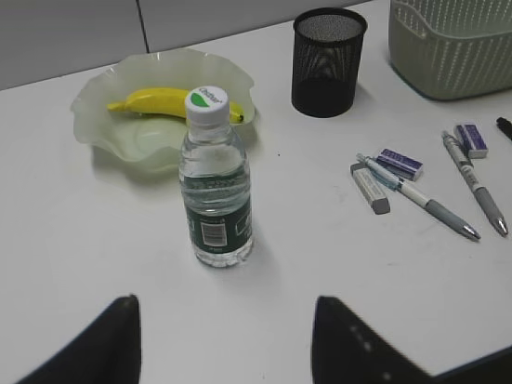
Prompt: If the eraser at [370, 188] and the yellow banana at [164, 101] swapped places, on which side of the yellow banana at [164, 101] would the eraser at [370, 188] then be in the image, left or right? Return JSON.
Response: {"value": "left"}

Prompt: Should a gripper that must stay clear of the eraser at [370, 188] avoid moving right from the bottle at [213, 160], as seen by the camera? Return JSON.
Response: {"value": "yes"}

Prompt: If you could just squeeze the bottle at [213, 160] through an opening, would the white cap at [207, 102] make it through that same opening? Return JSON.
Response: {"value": "yes"}

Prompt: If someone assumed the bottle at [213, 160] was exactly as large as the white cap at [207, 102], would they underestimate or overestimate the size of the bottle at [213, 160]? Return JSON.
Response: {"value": "underestimate"}

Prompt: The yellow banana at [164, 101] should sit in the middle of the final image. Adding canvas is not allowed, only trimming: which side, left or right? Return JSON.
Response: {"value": "right"}

